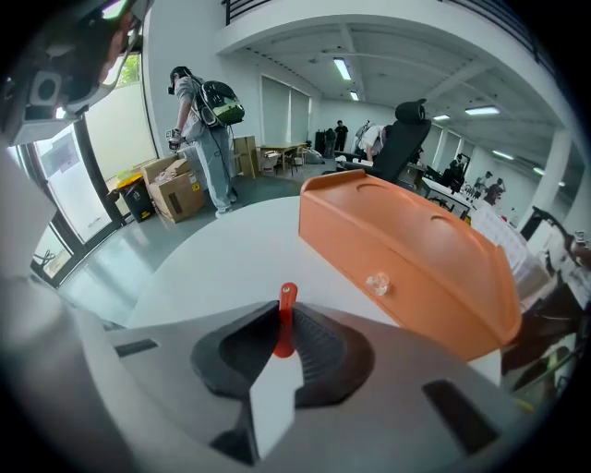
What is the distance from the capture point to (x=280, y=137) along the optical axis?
149.13 inches

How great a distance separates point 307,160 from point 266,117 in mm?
1831

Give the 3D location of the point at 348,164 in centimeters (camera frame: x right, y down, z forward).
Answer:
(29.2, -35.6, 62.1)

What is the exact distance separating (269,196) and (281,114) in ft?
10.303

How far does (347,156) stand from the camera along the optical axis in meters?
1.041

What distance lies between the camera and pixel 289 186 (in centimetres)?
260.1

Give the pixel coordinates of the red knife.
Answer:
(286, 319)

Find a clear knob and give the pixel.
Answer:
[376,284]

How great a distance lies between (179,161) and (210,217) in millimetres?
862

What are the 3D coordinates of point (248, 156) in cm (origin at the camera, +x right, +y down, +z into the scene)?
(-89.8, -173.5, 273.2)

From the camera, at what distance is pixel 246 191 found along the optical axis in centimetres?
238.5

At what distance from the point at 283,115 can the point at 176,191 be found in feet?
13.013

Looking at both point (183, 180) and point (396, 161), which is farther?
point (183, 180)

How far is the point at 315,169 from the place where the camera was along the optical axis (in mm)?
3736

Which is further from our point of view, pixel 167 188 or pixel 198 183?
pixel 198 183

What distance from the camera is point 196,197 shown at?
4.975 feet

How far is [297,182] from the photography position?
9.134 feet

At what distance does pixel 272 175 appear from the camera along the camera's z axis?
10.412ft

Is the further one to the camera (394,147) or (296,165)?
(296,165)
